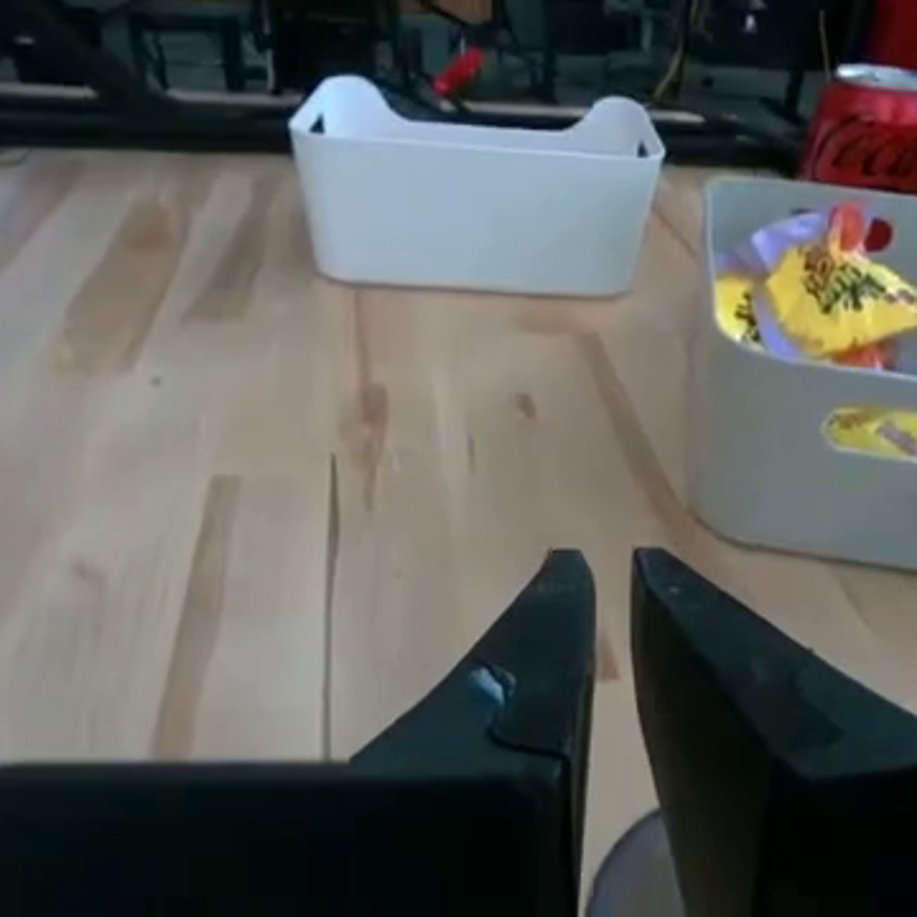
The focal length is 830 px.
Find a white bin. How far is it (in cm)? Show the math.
Pixel: (454, 205)
Edges: (303, 176), (651, 200)
Size in pixels = sqrt((651 - 303)^2 + (200 - 176)^2) = 349 px
Physical size: about 17.7 cm
Distance from the camera = focal length * physical size / size in pixels = 830 * 17.7 / 349 = 42.1 cm
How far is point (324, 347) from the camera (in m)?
0.397
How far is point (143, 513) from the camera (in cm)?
29.1
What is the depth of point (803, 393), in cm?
25.7
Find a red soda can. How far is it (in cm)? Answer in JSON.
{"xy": [877, 118], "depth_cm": 42.6}
